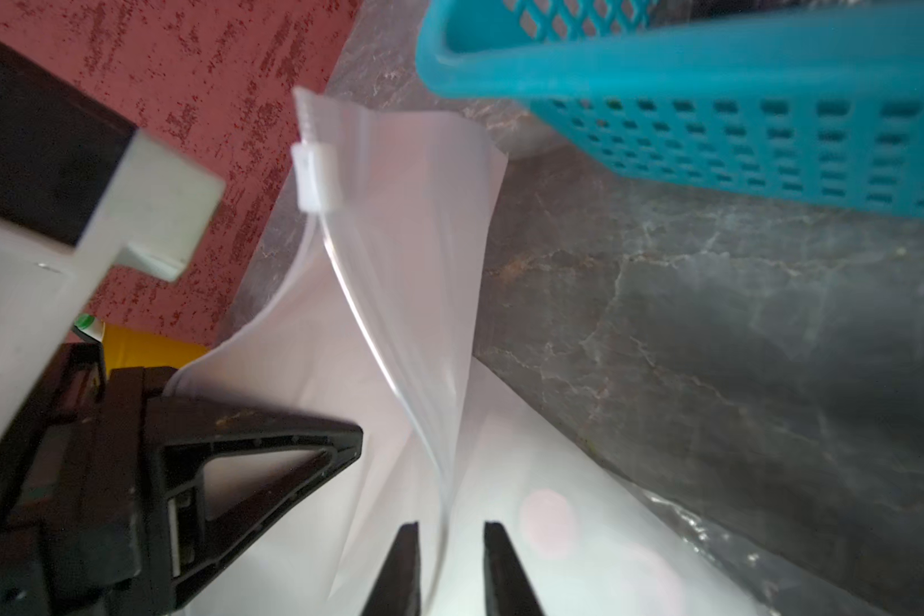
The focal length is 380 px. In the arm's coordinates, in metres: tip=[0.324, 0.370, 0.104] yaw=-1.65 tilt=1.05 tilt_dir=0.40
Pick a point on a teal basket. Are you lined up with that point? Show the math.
Teal basket: pixel (802, 74)
Going straight down, the gripper lands at: (587, 535)
Gap right in the picture ≈ 0.086 m
Gap up in the picture ≈ 0.069 m
Picture right, in the arm's axes = (cos(yaw), sin(yaw)) = (cos(-1.65), sin(-1.65)) = (-0.079, -0.997)
Picture up, in the arm's axes = (-sin(yaw), cos(yaw)) = (0.997, -0.079)
Move = gap right * picture right + gap up * picture up = 0.086 * (-0.079, -0.997) + 0.069 * (0.997, -0.079) = (0.062, -0.091) m
Target = tip + move = (0.324, 0.370) + (0.062, -0.091) = (0.386, 0.279) m
Distance to move = sqrt(0.062^2 + (-0.091)^2) = 0.110 m
Lined up (within 0.02 m)? 0.110 >= 0.02, so no
